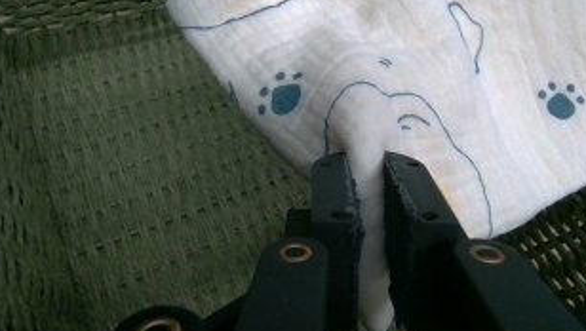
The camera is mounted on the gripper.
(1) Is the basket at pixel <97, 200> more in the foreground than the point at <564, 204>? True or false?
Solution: False.
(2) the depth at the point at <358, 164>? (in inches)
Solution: ~3.8 inches.
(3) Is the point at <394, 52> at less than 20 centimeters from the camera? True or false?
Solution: True.
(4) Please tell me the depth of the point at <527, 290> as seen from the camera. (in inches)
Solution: ~2.3 inches.
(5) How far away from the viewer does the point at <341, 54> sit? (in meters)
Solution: ~0.111 meters.
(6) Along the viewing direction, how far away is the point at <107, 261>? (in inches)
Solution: ~10.3 inches.
